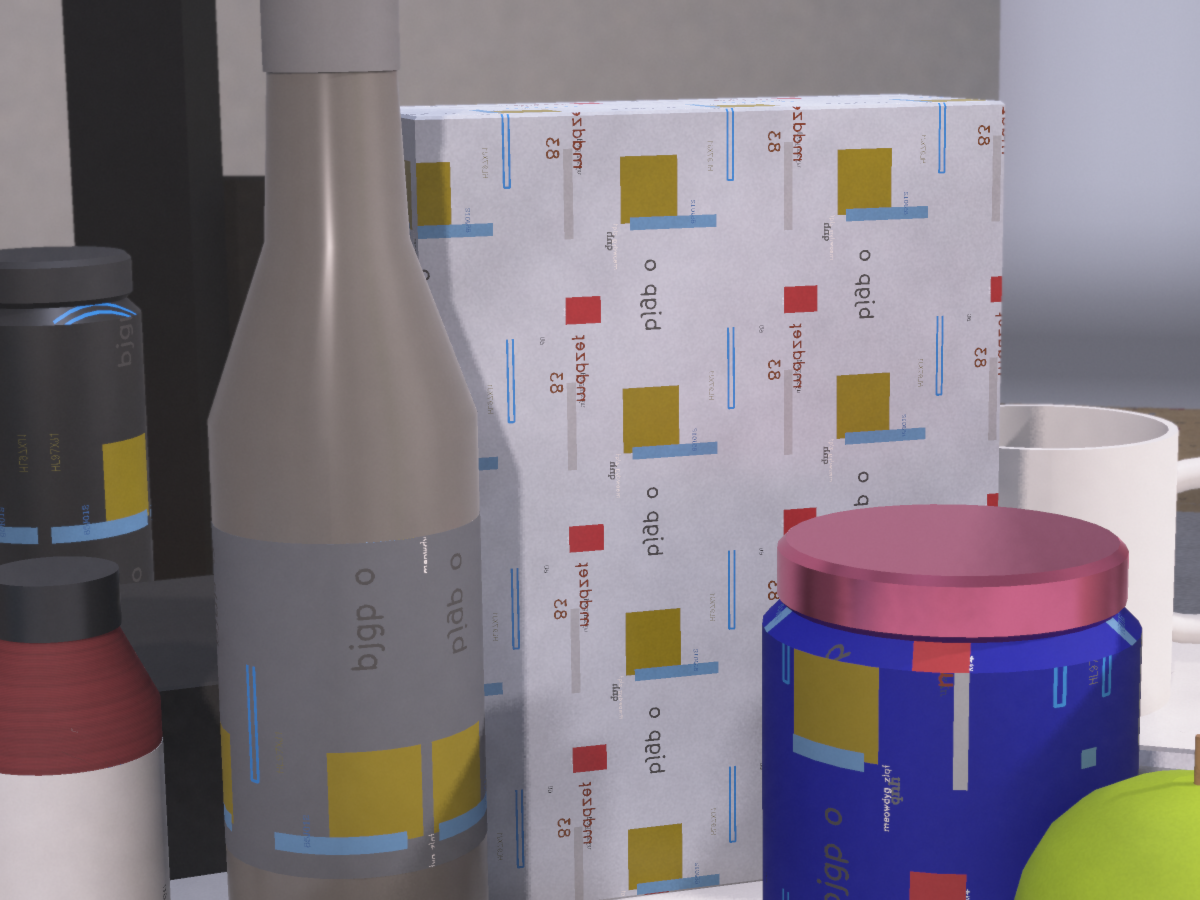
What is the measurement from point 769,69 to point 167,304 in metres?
2.541

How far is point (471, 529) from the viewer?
53.0cm

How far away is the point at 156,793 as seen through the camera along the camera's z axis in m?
0.550

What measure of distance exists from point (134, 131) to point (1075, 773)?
2195 millimetres

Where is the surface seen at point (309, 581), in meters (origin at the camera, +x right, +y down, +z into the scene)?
(-0.062, 0.028, 0.511)

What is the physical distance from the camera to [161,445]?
8.685 feet

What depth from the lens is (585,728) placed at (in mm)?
606

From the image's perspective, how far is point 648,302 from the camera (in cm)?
59.2

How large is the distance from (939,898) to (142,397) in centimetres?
37.3

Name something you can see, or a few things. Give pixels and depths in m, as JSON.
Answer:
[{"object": "box", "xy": [689, 426], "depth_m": 0.601}]

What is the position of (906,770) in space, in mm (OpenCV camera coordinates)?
(66, 69, 517)

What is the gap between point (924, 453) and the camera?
62.2 cm

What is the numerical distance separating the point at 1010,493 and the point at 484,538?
0.737ft

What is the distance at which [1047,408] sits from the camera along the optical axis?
2.712 feet

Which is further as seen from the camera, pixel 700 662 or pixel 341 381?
pixel 700 662

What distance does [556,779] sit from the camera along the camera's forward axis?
60.6 centimetres

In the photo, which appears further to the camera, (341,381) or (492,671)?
(492,671)

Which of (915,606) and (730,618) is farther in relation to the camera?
(730,618)
